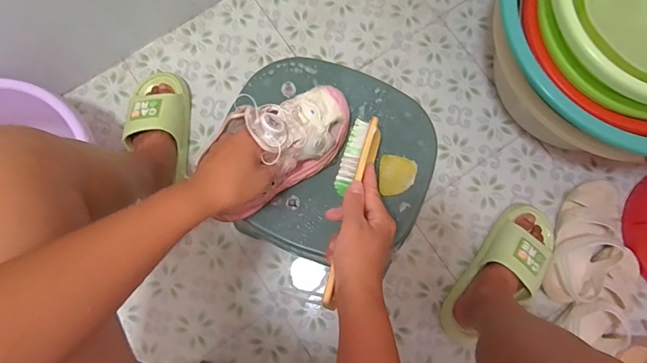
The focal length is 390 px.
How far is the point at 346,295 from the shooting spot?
1.105ft

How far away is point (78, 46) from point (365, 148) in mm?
701

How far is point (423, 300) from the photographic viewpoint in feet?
2.376

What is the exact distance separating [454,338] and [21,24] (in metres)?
0.945

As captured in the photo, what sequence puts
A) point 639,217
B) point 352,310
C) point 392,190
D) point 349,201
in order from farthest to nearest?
point 639,217 → point 392,190 → point 349,201 → point 352,310

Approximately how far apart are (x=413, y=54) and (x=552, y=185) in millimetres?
390

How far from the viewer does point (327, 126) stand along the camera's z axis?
1.515 ft

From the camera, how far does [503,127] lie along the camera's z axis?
0.784 m

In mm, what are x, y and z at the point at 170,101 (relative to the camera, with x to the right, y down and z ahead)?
(-292, -153, 764)

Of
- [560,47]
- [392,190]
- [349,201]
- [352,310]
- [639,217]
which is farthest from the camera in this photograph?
[639,217]

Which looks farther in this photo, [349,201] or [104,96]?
[104,96]

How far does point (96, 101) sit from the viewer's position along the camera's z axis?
0.837 meters

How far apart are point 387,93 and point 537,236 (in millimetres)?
425

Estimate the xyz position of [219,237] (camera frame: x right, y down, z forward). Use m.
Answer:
(-0.199, 0.108, 0.762)

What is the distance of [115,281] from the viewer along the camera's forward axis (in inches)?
11.79

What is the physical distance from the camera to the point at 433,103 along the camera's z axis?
31.17 inches

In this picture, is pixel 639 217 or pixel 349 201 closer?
pixel 349 201

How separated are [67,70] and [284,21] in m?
0.469

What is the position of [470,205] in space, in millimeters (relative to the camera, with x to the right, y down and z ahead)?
(292, 47, 758)

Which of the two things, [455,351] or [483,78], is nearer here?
[455,351]

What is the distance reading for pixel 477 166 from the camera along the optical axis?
2.519 ft

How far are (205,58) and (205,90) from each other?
0.232ft

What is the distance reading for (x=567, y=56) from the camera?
58.6 cm
